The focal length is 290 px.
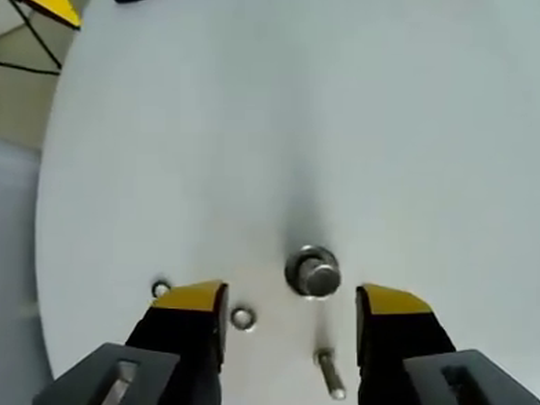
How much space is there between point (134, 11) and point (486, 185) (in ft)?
1.33

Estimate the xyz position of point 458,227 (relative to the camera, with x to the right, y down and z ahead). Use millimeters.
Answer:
(153, 26, 204)

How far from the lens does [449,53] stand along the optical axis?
0.23m

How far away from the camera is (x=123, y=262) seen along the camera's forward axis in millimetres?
212

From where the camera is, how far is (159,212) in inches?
8.54

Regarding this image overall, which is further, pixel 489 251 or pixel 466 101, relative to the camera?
pixel 466 101

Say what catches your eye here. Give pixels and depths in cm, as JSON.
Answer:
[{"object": "thin small bolt", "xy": [331, 374], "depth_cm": 16.1}, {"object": "large upright bolt", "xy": [313, 270], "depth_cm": 14.1}]

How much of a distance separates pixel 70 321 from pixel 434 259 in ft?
1.03

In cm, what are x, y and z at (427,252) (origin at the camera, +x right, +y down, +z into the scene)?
(12.2, 4.3, 20.3)

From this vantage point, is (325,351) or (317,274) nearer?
(317,274)

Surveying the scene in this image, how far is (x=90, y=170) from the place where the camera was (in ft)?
0.74

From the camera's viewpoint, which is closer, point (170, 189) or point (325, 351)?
point (325, 351)

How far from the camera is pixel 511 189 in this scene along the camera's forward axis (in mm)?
205

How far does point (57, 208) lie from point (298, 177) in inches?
8.74

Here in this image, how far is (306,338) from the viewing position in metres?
0.20

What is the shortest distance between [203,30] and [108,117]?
0.12 m

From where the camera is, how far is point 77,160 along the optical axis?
22.7cm

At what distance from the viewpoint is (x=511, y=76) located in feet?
0.73
